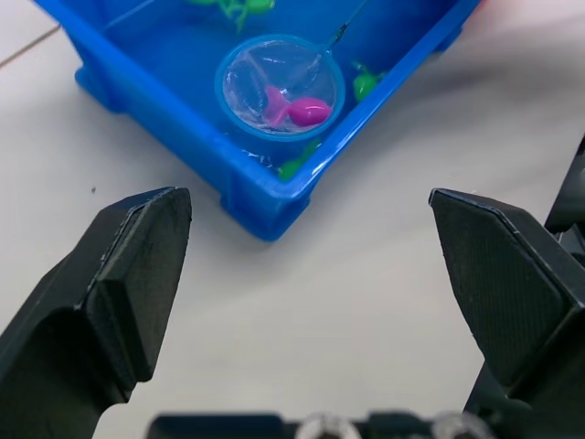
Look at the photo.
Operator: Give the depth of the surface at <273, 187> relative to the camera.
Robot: 16.2 cm.
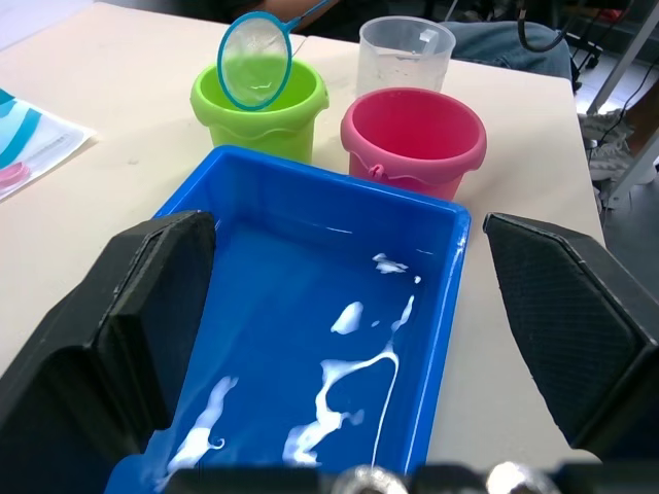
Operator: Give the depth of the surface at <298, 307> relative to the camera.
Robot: 29.8 cm.
